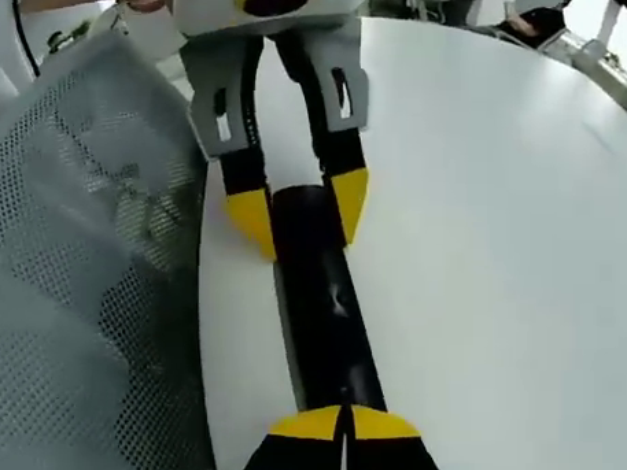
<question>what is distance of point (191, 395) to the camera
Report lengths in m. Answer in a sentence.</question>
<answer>Along the camera's viewing axis, point (191, 395) is 0.137 m out.</answer>
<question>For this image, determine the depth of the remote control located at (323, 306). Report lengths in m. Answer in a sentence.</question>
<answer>Seen from the camera, the remote control located at (323, 306) lies at a depth of 0.140 m.</answer>
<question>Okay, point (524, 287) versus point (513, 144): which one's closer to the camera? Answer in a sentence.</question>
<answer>Of point (524, 287) and point (513, 144), the shallower in depth is point (524, 287).</answer>
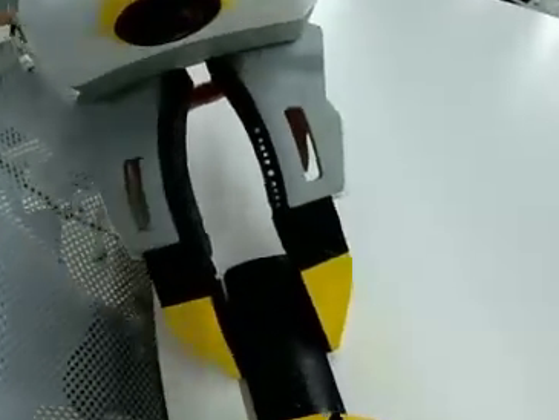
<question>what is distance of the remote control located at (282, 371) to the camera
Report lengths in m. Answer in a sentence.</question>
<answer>Along the camera's viewing axis, the remote control located at (282, 371) is 0.125 m out.</answer>
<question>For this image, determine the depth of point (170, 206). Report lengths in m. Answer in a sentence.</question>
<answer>Seen from the camera, point (170, 206) lies at a depth of 0.113 m.</answer>
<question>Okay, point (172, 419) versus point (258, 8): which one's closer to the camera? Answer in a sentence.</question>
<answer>Of point (172, 419) and point (258, 8), the shallower in depth is point (258, 8).</answer>
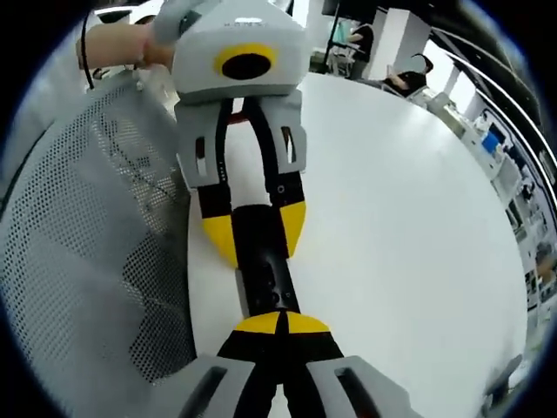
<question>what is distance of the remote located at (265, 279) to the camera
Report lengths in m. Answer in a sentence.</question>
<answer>Along the camera's viewing axis, the remote located at (265, 279) is 0.137 m out.</answer>
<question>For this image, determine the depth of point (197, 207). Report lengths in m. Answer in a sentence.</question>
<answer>Seen from the camera, point (197, 207) lies at a depth of 0.180 m.</answer>
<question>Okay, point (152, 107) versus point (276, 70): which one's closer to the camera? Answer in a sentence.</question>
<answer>Of point (152, 107) and point (276, 70), the shallower in depth is point (276, 70).</answer>
